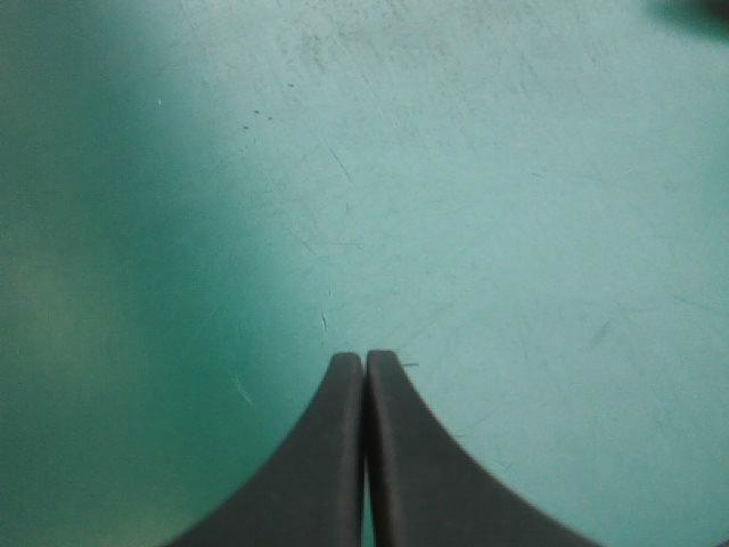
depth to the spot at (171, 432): 10.8 in
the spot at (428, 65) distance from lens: 14.4 in
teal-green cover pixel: (513, 172)
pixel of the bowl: No bowl visible
